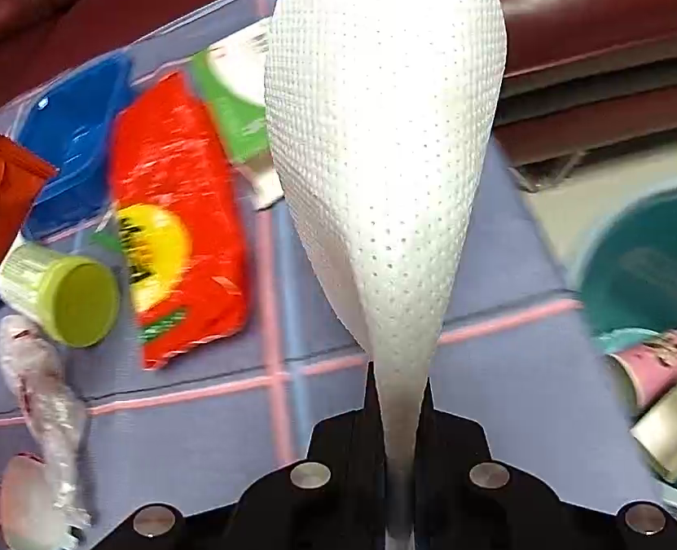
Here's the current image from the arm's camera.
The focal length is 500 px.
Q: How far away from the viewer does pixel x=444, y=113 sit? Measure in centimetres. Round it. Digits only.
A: 9
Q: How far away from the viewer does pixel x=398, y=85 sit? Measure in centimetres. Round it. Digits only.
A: 9
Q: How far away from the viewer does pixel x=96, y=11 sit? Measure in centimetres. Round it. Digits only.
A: 73
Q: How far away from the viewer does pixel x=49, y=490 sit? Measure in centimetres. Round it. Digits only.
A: 24
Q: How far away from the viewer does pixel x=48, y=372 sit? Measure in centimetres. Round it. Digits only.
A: 27
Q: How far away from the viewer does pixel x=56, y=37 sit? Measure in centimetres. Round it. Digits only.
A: 74
